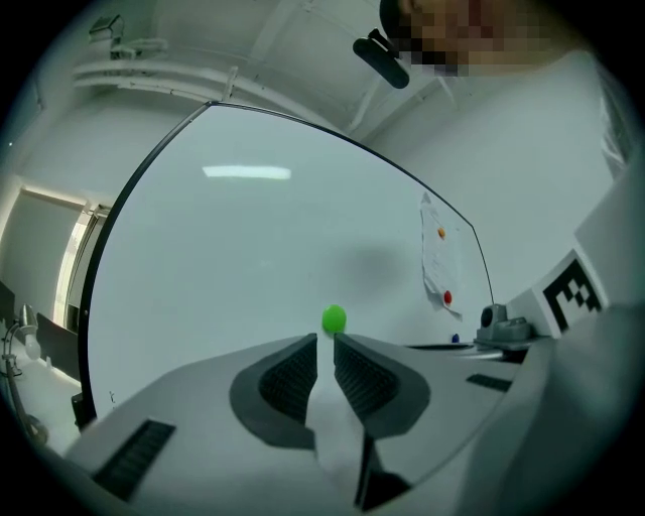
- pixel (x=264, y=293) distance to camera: 6 inches.
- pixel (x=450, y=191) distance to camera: 34 inches.
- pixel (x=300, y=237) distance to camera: 7 inches.
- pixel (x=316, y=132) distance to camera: 11 inches.
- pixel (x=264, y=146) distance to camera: 8 inches.
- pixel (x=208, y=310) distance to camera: 5 inches.
